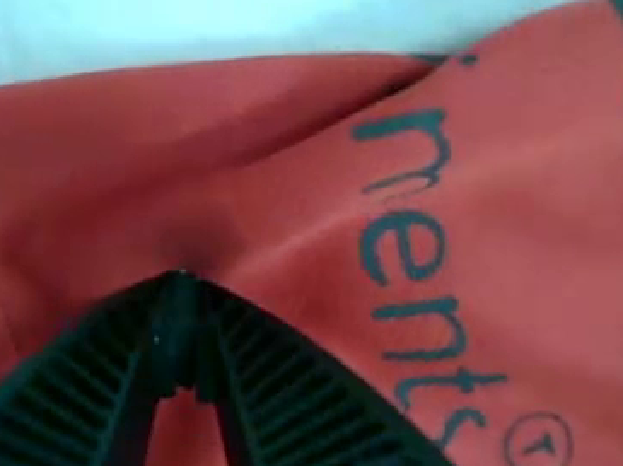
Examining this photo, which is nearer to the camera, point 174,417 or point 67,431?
point 67,431

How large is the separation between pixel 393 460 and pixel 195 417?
0.053 metres

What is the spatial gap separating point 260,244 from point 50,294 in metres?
0.036

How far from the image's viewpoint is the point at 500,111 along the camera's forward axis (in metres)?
0.123

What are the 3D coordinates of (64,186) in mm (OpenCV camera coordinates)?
(-38, -7, 117)

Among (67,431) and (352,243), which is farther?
(352,243)

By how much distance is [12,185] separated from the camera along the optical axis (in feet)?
0.379

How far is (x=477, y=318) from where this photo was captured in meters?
0.138

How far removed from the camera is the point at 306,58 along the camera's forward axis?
0.115m

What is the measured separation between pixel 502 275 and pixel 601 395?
0.033 m

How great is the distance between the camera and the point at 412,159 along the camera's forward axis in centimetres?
12.4

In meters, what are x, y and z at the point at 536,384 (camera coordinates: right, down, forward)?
(0.039, 0.027, 0.147)

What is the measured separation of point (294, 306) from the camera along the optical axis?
13.3 centimetres

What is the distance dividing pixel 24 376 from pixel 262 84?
53mm

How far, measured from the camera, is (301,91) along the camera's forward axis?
11.8 centimetres

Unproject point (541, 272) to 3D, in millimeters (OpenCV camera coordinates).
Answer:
(38, 6, 137)

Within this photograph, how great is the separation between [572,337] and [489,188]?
3.4 centimetres

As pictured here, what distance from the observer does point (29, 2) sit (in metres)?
0.102

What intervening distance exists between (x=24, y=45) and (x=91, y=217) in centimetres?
2.9

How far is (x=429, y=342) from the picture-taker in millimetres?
138

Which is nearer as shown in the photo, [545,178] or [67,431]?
[67,431]
